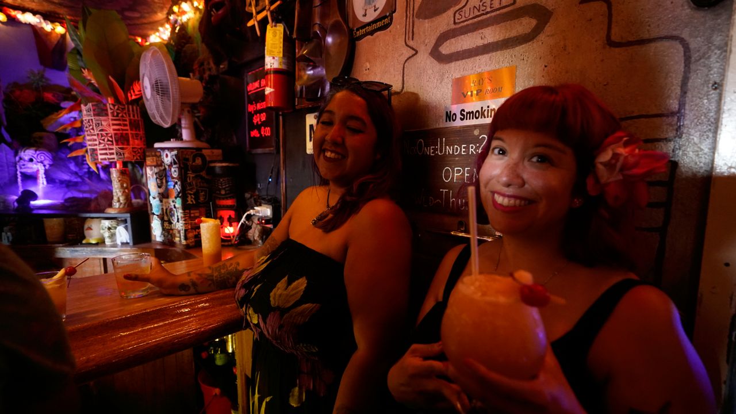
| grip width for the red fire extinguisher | 89 millimeters |
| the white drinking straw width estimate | 7 millimeters |
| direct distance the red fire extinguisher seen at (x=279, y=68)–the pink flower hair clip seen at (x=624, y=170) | 1086 millimeters |
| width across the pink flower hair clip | 97 millimeters |
